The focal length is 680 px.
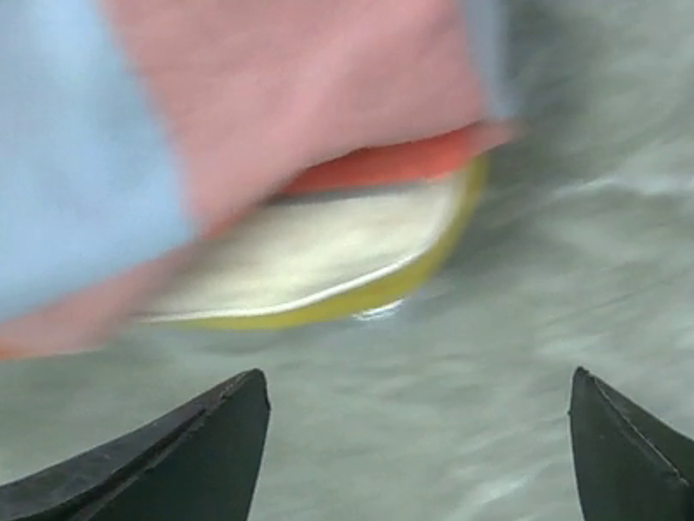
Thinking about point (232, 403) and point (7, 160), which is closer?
point (232, 403)

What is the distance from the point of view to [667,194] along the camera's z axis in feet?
0.82

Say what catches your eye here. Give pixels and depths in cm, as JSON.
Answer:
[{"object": "pillow", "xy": [254, 52], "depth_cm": 21.2}]

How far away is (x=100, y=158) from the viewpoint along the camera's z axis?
222mm

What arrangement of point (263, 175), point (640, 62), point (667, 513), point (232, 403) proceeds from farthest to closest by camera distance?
point (640, 62) → point (263, 175) → point (232, 403) → point (667, 513)

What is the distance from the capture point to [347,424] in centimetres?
31.6

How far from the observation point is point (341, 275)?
0.22 metres

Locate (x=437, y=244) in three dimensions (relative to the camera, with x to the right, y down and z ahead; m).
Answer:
(0.029, -0.005, 0.216)

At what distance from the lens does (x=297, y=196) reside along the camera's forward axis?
216 millimetres

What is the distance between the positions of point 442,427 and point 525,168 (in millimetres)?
120

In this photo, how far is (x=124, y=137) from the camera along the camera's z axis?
0.722 feet

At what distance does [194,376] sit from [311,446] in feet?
0.22

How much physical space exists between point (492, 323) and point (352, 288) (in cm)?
9.1

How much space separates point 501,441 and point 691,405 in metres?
0.08

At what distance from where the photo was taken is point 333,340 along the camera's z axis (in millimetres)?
312

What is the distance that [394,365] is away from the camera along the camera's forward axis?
30.2cm

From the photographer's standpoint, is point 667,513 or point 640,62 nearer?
point 667,513

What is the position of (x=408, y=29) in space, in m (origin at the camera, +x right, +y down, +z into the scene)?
(0.018, -0.067, 0.201)
